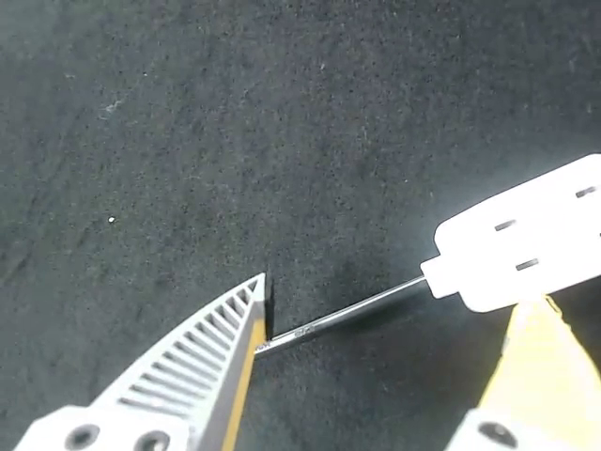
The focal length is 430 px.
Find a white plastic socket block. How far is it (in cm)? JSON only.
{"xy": [524, 244], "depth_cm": 11.6}
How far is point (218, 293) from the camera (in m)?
0.157
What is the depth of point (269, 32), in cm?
17.3
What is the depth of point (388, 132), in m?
0.152
